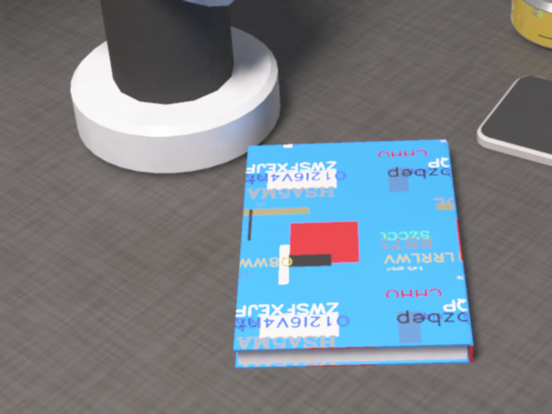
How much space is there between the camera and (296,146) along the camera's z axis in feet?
2.638

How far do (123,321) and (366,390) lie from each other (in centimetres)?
13.8

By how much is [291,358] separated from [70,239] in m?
0.165

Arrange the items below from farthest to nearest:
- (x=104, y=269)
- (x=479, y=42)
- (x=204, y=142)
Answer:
(x=479, y=42), (x=204, y=142), (x=104, y=269)

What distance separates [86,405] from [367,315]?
5.82 inches

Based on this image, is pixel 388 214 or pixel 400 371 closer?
pixel 400 371

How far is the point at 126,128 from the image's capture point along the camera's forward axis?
79.5cm

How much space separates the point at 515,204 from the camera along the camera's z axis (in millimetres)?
769

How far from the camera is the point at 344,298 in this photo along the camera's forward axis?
0.696 m

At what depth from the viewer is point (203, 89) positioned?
809 millimetres

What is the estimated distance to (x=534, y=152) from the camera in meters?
0.795

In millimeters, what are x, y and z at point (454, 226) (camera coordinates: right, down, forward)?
(98, 11, 737)

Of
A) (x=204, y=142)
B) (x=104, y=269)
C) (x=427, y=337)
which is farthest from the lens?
(x=204, y=142)

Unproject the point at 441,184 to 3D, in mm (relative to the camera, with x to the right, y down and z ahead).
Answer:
(94, -13, 767)

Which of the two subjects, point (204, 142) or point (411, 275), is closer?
point (411, 275)

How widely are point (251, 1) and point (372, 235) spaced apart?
29.4cm

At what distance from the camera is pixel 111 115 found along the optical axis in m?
0.803

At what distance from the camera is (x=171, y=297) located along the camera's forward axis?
0.725 meters

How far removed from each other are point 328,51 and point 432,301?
0.271 meters

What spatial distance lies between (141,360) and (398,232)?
0.157 m

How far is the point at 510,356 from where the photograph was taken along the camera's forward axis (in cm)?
67.5

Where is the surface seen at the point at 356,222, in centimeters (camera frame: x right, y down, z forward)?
(4.4, 0.8, 74.5)
